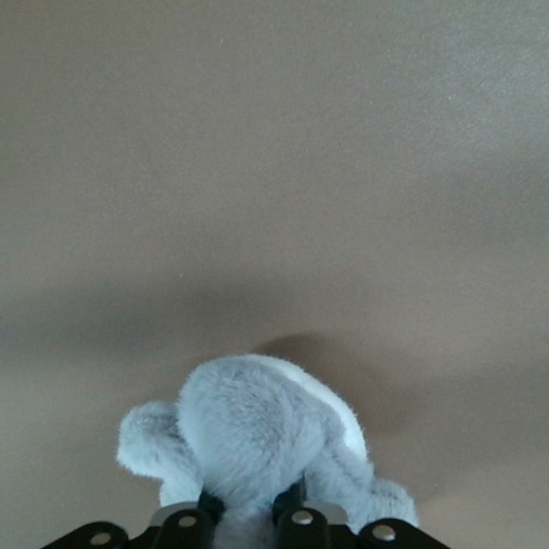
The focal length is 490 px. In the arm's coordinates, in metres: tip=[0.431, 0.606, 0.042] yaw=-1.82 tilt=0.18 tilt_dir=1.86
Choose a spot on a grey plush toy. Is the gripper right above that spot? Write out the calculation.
Grey plush toy: at (255, 434)
Spot straight below the gripper: (276, 426)
Error right in the image ≈ 0.007 m, after correcting for the viewing angle (in raw pixels, the point is left of the landing spot)
Error up in the image ≈ 0.033 m
Image right, in the arm's axes = (cos(yaw), sin(yaw)) = (cos(-1.82), sin(-1.82)) = (-0.247, -0.969)
Image up, in the arm's axes = (-sin(yaw), cos(yaw)) = (0.969, -0.247)
Move = error right · image right + error up · image up = 0.007 · (-0.247, -0.969) + 0.033 · (0.969, -0.247) = (0.030, -0.015) m
New position = tip + move = (0.431, 0.606) + (0.030, -0.015) = (0.461, 0.591) m
Distance to move = √(0.030² + (-0.015)²) = 0.034 m
Lined up (within 0.02 m)? 0.034 ≥ 0.02, so no
